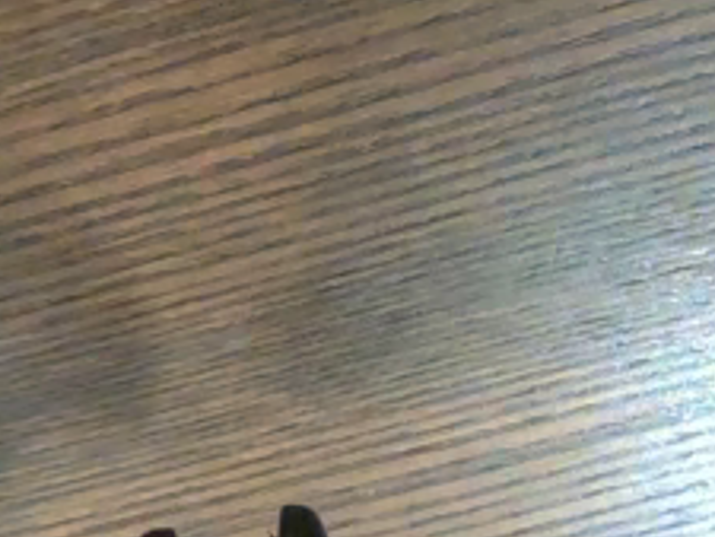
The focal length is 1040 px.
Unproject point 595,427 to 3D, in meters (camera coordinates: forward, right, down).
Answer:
(0.122, 0.026, 0.018)

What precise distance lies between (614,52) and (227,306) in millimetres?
46

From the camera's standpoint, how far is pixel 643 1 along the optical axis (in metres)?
0.103

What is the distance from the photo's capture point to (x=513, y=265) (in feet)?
0.366

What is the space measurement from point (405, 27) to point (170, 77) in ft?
0.075

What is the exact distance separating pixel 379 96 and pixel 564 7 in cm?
1.9

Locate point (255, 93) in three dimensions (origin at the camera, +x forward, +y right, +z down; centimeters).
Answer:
(9.8, -1.0, -1.7)

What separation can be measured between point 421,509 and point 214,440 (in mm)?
26

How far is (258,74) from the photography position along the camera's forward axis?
3.84 inches

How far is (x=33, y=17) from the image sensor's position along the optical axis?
0.091 m

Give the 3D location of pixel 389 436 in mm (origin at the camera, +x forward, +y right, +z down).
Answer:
(117, 3, 19)

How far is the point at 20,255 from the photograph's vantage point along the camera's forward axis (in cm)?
10.0

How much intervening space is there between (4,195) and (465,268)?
0.157ft

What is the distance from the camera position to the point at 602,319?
116 mm

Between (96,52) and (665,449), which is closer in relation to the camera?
(96,52)

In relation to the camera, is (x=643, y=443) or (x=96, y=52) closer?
(x=96, y=52)

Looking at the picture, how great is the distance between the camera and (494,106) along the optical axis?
0.104m

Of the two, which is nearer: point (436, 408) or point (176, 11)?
point (176, 11)

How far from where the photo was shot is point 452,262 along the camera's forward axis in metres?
0.110

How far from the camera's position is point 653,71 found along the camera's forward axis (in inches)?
4.17
